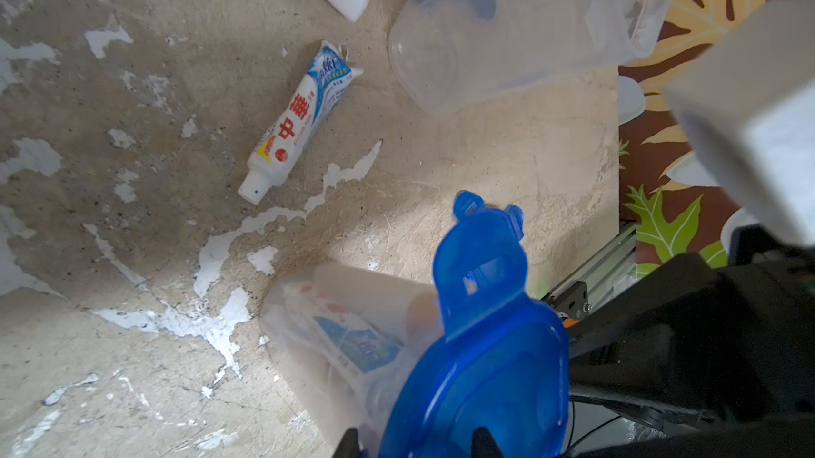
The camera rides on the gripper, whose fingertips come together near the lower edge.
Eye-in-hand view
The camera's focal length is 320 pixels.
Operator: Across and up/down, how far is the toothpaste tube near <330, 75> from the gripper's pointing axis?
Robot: The alignment correction needed for the toothpaste tube near <330, 75> in the tool frame is 48 millimetres to the left and 97 millimetres up.
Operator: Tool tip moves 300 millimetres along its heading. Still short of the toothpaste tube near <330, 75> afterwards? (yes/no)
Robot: No.
